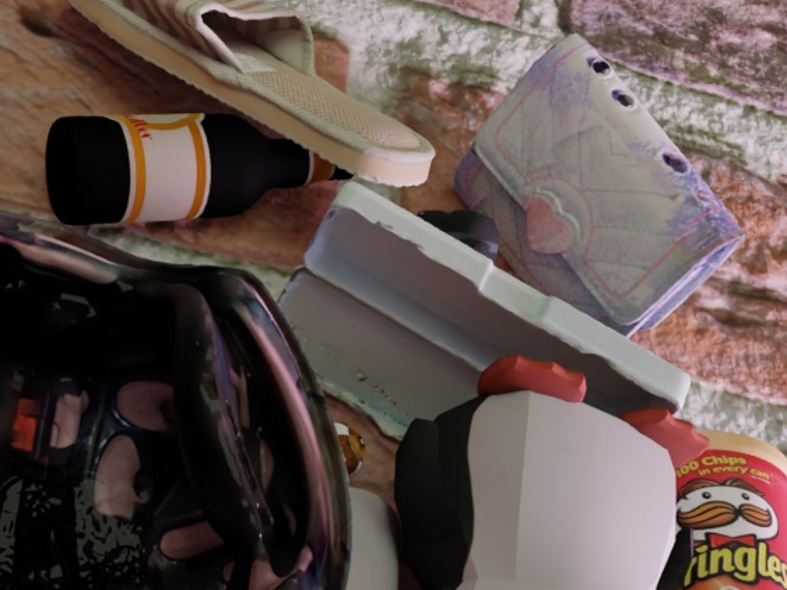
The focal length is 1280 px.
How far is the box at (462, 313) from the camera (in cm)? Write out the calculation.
Opposite edges: (329, 206), (678, 409)
Actual size ≈ 21.0 cm
Size in pixels = √((678 − 329)² + (409 − 206)²) = 404 px
Depth = focal length × actual size / size in pixels = 1280 × 21.0 / 404 = 66.5 cm
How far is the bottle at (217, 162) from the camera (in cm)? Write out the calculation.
Opposite edges: (46, 182), (353, 176)
Actual size ≈ 17.6 cm
Size in pixels = √((353 − 46)² + (182 − 176)²) = 307 px
Depth = focal length × actual size / size in pixels = 1280 × 17.6 / 307 = 73.4 cm
